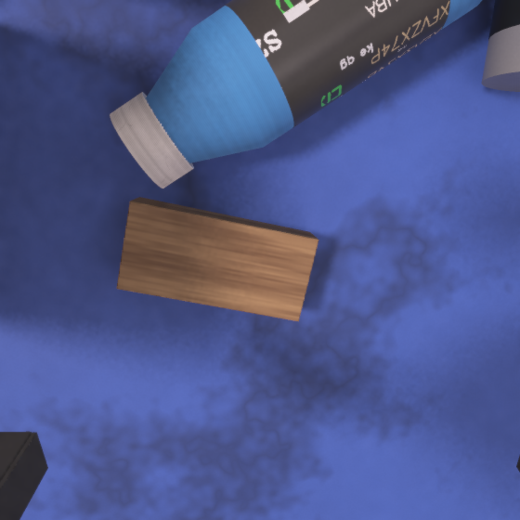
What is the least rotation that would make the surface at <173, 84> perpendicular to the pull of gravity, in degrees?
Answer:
Around 39 degrees.
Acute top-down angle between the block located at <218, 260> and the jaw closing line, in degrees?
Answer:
Around 14 degrees.
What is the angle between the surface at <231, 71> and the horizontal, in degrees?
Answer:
Around 3 degrees.
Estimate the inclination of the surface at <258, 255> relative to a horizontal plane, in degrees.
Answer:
Around 0 degrees.
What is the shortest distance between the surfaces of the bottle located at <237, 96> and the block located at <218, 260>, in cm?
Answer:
Around 0.8 cm.
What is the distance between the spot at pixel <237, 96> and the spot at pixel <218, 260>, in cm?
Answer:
Around 6.2 cm.
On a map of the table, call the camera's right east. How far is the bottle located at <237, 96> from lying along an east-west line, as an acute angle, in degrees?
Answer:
Around 33 degrees.
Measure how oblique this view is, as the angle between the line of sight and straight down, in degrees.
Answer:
Around 14 degrees.
